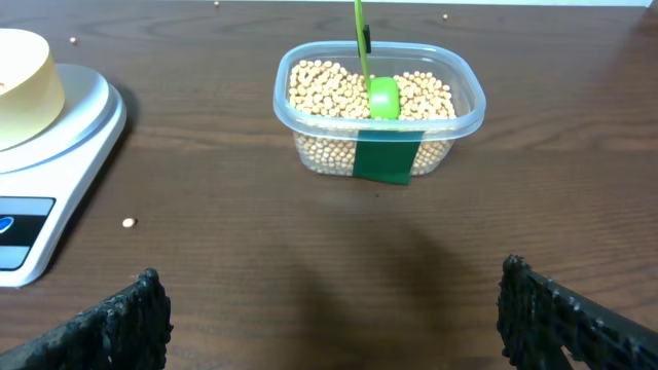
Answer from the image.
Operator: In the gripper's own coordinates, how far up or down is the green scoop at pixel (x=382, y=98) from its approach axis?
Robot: Up 2.0 cm.
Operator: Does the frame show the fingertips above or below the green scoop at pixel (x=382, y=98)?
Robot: Below.
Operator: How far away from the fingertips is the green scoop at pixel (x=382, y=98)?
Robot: Approximately 21.8 cm.
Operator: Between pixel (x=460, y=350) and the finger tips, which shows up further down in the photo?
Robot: Pixel (x=460, y=350).
